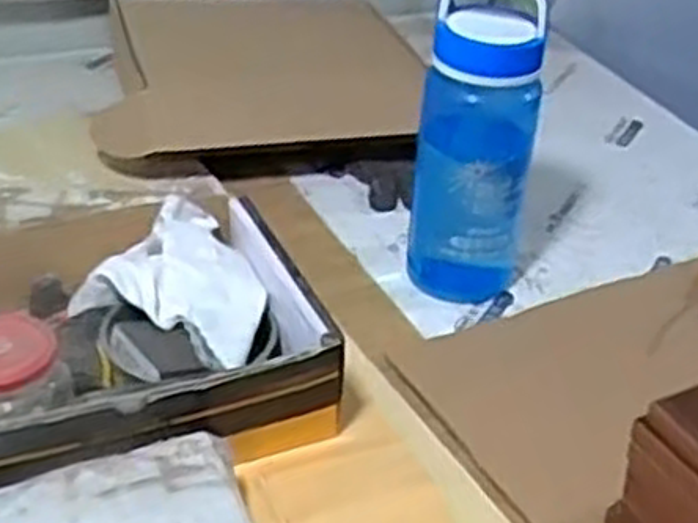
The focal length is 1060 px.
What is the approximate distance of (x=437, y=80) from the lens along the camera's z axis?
904 millimetres

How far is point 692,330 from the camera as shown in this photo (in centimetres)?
98.8

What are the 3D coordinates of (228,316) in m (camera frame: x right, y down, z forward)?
(-0.091, 0.042, 0.823)

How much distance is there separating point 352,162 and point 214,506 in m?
0.582

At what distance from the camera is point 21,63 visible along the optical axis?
4.420 ft

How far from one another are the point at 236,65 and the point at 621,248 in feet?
1.823

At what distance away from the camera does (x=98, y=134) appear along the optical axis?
112.0cm

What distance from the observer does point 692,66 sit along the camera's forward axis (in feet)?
5.447

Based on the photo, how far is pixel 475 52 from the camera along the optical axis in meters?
0.885

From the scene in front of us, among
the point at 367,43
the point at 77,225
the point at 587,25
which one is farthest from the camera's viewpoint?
the point at 587,25

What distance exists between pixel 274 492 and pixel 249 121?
720 mm

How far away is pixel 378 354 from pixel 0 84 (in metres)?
0.659

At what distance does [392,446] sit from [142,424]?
191 mm

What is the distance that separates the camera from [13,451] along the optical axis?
26.93 inches

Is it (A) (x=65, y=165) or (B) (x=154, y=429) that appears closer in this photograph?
(B) (x=154, y=429)

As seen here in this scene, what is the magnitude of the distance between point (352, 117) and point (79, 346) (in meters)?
0.650

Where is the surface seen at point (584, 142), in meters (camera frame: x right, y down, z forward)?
(0.296, -0.151, 1.313)

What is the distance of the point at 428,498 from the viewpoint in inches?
29.52

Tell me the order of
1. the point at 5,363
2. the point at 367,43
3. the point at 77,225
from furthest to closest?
the point at 367,43 → the point at 77,225 → the point at 5,363

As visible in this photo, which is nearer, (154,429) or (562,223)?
(154,429)

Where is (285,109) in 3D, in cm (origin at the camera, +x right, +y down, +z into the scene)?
(-8.1, -19.8, 138.2)

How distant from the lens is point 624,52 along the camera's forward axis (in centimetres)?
165.8

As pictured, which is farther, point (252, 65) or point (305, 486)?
point (252, 65)
